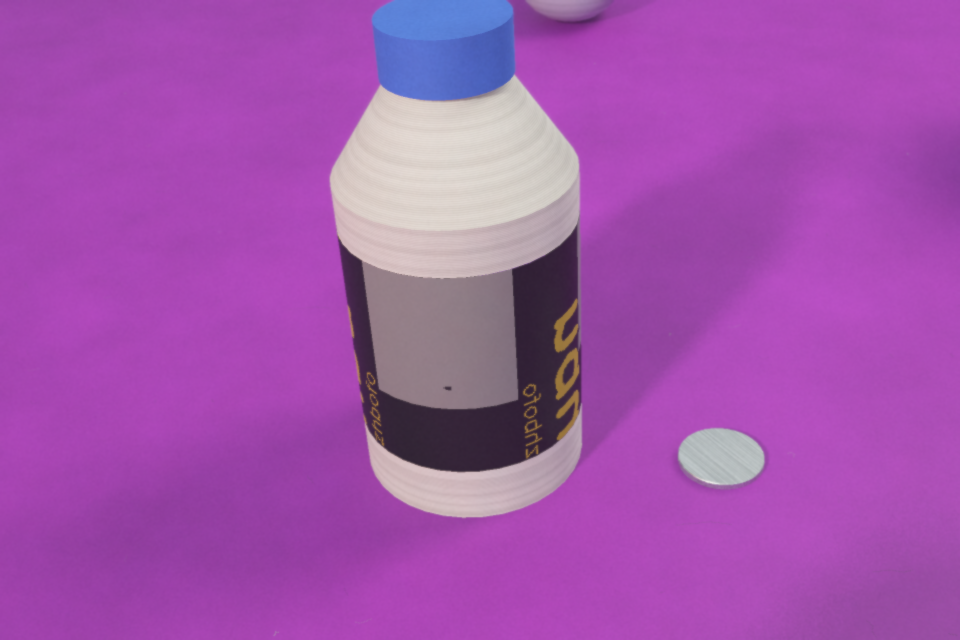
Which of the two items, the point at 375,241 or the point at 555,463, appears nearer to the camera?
the point at 375,241

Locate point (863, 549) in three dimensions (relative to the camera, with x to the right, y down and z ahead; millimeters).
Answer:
(90, 54, 273)

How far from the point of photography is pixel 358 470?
306mm

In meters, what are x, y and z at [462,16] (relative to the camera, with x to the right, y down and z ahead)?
(-0.004, -0.064, 0.244)

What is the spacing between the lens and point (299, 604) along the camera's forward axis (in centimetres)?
26.9

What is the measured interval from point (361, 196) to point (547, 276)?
45 mm

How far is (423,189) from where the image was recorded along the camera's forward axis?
0.243m

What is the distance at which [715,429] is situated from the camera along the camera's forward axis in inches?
12.15

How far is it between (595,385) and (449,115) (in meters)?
0.114

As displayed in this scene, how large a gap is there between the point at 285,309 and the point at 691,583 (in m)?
0.165

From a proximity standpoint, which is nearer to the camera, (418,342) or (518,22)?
(418,342)

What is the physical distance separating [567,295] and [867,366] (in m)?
0.111

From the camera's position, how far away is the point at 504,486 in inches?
11.22

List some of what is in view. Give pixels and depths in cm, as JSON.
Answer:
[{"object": "coin", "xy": [721, 458], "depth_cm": 29.9}]

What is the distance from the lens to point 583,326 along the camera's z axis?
13.96 inches

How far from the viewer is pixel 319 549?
0.929 ft

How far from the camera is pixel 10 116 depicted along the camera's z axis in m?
0.512

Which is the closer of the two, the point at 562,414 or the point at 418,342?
the point at 418,342
